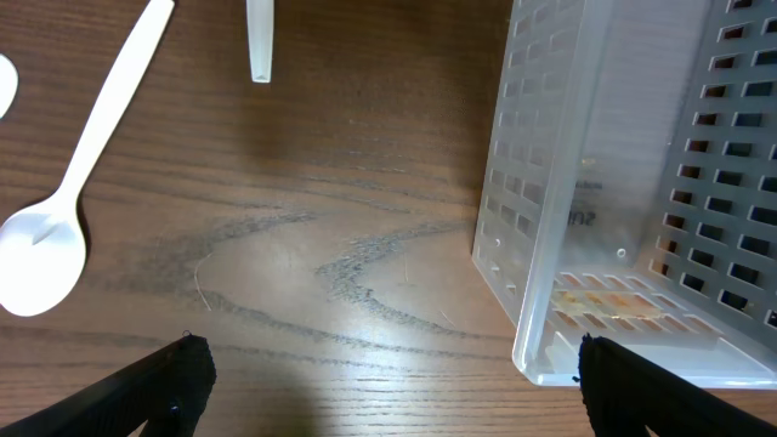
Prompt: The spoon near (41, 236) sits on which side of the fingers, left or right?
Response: Left

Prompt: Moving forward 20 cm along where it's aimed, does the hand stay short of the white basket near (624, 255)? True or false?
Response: False

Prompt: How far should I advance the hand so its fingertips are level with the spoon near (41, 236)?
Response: 8.6 cm

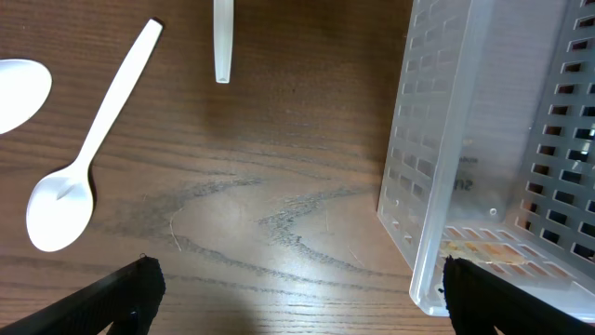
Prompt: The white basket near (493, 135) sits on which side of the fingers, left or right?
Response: Right

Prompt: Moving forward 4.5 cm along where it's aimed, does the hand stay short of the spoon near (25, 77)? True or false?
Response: True

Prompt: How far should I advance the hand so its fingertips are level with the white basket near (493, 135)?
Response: 13.1 cm

